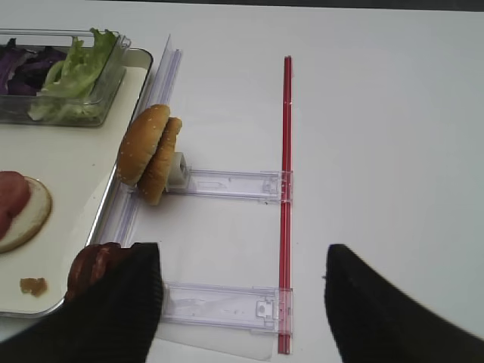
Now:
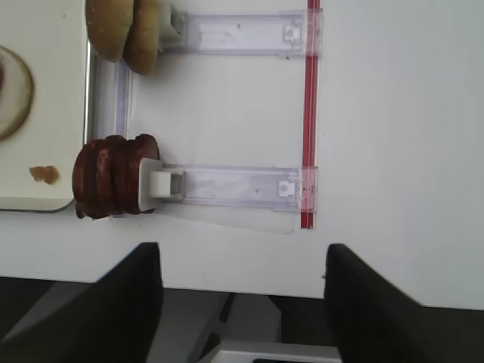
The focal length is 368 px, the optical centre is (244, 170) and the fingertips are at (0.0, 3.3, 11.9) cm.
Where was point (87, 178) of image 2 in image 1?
[84, 267]
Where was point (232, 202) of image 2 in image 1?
[211, 321]
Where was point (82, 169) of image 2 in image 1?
[82, 261]
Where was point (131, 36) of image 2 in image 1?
[151, 163]
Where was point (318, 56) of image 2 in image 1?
[290, 202]
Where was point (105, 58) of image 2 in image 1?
[124, 181]
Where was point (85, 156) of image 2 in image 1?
[87, 252]
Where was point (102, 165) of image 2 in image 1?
[101, 259]
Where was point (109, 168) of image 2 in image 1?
[106, 261]
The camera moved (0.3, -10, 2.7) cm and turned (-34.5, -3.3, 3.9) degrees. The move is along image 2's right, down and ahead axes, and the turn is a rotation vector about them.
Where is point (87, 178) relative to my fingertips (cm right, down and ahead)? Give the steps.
In image 1: (84, 267)
Lens distortion: small
With the camera's turn undone = (84, 267) rotated by (34.5, 3.3, -3.9) degrees = (106, 49)
Shift in y = 49 - 178 = -129 px
Pixels from centre = 49 - 170 = -121 px
Depth = (focal length * move down - pixels from centre * move ahead) / shift = (368 * (-10) - (-121) * 2.7) / (-129) = (-3680 - (-326.7)) / (-129) = -3353.3 / (-129) = 26.0 cm
Right of the camera ≈ -10.9 cm
Down from the camera ≈ 0.6 cm
Offset = (right, down, depth) - fingertips = (-10.9, 0.6, 26.0) - (0.0, 3.3, 11.9) = (-10.9, -2.7, 14.1) cm
Between the fingers? no
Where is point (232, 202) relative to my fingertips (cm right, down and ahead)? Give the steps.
In image 1: (211, 321)
Lens distortion: small
With the camera's turn undone = (211, 321) rotated by (34.5, 3.3, -3.9) degrees = (236, 92)
Shift in y = 92 - 202 = -110 px
Pixels from centre = 92 - 170 = -78 px
Depth = (focal length * move down - pixels from centre * move ahead) / shift = (368 * (-10) - (-78) * 2.7) / (-110) = (-3680 - (-210.6)) / (-110) = -3469.4 / (-110) = 31.5 cm
Right of the camera = (x - centre x) * depth / focal length = (232 - 244) * 31.5 / 368 = -1.0 cm
Down from the camera = (y - centre y) * depth / focal length = (202 - 170) * 31.5 / 368 = 2.7 cm
Offset = (right, down, depth) - fingertips = (-1.0, 2.7, 31.5) - (0.0, 3.3, 11.9) = (-1.0, -0.6, 19.6) cm
Between the fingers? no
